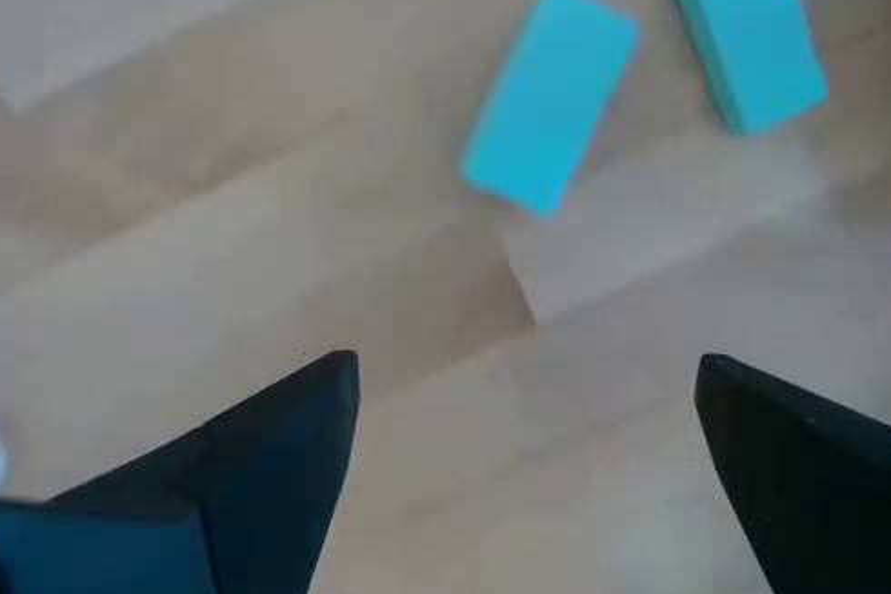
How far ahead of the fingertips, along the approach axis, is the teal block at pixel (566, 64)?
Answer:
About 3.5 inches.
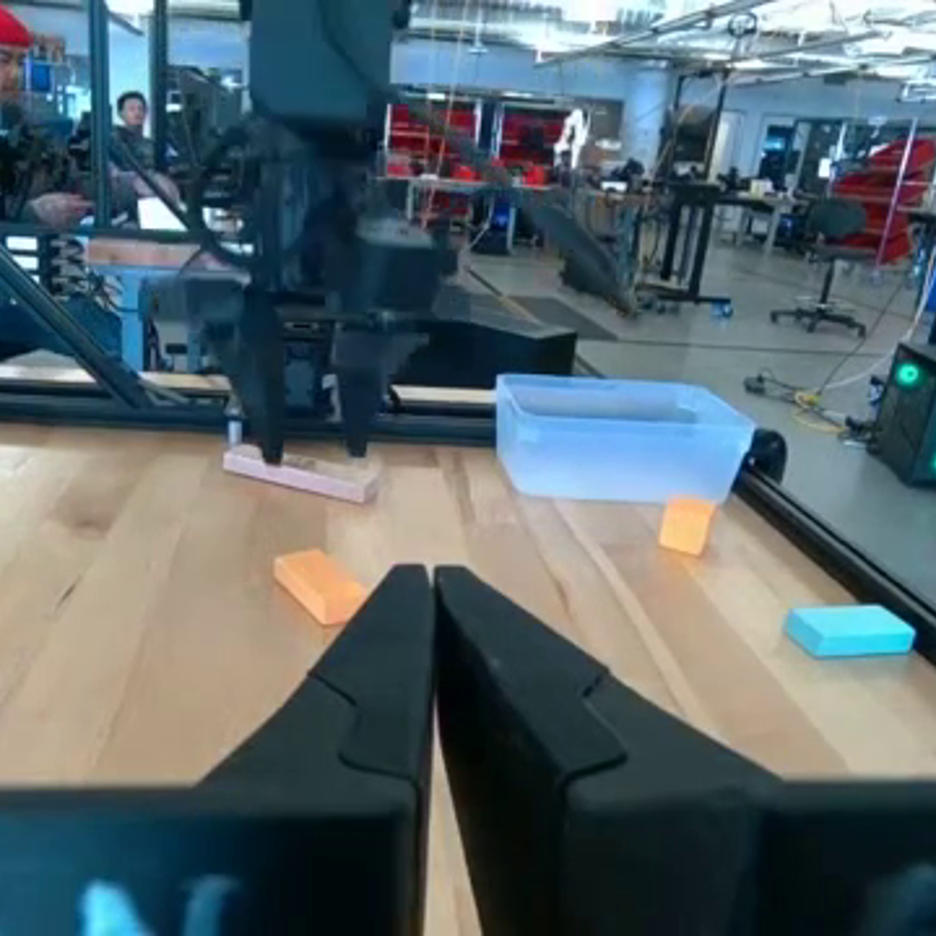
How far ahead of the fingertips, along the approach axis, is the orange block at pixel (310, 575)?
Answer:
About 13.8 inches.
